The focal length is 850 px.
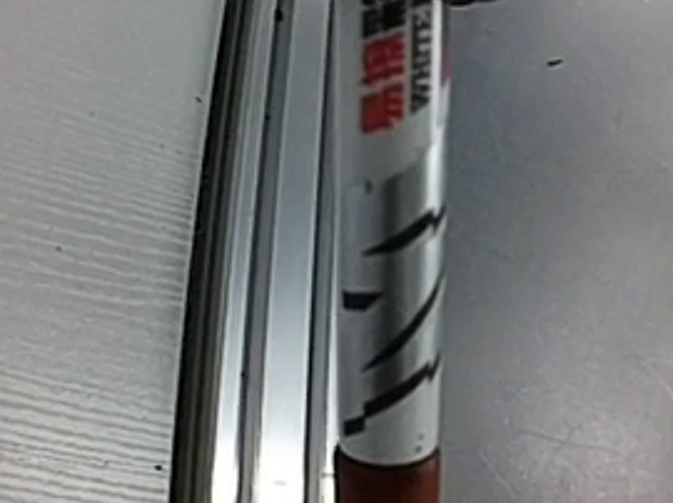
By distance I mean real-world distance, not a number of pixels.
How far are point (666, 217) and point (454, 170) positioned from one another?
0.659ft

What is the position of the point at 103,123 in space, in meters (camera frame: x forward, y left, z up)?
(0.329, 0.094, 0.050)

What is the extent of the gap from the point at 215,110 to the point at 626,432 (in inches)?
11.25

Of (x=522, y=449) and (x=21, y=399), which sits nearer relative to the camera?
(x=21, y=399)

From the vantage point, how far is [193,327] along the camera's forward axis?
13.14 inches

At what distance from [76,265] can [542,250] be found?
0.257m

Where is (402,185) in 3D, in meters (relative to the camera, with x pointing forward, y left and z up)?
(0.072, -0.006, 0.006)

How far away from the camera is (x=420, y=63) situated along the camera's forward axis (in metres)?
0.070

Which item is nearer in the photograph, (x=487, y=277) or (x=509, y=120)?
(x=487, y=277)

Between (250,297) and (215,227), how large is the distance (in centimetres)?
3.3

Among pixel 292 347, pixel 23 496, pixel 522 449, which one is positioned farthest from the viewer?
pixel 522 449

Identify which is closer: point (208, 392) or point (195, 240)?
point (208, 392)

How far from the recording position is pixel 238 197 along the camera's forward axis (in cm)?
34.4

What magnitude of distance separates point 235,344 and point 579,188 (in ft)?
0.853

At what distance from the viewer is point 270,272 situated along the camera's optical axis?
0.343 meters

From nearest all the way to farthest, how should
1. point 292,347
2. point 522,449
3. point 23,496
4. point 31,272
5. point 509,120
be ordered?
point 23,496 < point 31,272 < point 292,347 < point 522,449 < point 509,120

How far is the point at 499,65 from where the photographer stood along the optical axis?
0.481m

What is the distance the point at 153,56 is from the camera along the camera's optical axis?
13.85 inches

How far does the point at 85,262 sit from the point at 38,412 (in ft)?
0.195

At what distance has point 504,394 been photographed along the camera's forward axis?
0.406m

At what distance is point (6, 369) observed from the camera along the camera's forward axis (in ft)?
0.918

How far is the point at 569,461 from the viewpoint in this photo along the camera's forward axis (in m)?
0.420

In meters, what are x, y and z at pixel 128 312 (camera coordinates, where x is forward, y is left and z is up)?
(0.314, 0.078, -0.024)
